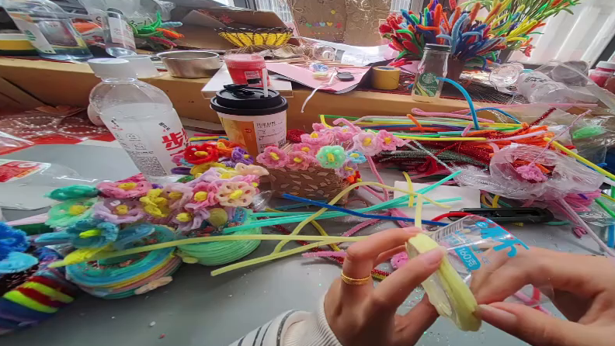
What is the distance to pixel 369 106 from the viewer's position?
0.443 meters

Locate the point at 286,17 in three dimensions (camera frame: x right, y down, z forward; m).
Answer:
(-0.080, -0.776, 0.915)

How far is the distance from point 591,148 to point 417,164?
1.081 feet

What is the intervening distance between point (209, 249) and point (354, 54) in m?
0.735

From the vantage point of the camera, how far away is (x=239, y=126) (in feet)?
1.115

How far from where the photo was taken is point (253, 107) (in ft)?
1.057

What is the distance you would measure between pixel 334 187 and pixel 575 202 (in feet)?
1.185

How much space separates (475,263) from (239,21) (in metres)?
0.999

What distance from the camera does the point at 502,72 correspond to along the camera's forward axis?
1.720ft

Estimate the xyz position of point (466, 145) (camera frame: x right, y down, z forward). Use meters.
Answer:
(0.257, -0.058, 0.350)

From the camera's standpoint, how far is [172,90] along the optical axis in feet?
2.186

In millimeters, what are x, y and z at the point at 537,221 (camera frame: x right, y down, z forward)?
(327, 99, 288)

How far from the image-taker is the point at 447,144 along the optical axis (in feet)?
1.214

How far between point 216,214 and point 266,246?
0.278 ft

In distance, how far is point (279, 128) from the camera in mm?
359

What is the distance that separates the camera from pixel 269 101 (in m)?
0.326

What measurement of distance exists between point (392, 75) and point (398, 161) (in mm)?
245

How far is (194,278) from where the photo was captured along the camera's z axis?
302 mm
